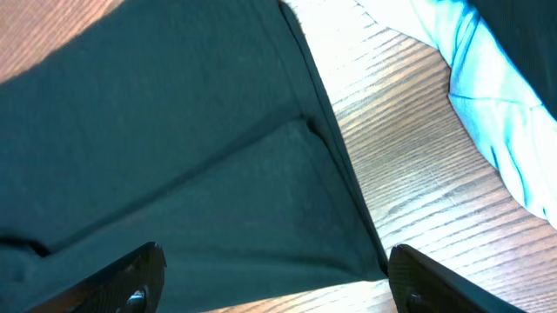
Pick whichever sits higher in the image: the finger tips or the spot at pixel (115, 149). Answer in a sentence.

In the image, the spot at pixel (115, 149) appears higher than the finger tips.

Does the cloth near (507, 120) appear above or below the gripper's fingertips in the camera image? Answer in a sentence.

In the camera image, the cloth near (507, 120) is above the gripper's fingertips.

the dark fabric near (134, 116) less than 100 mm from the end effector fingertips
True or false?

False

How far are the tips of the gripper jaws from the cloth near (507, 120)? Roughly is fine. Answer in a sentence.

The Euclidean distance from the gripper fingertips to the cloth near (507, 120) is 19 cm.

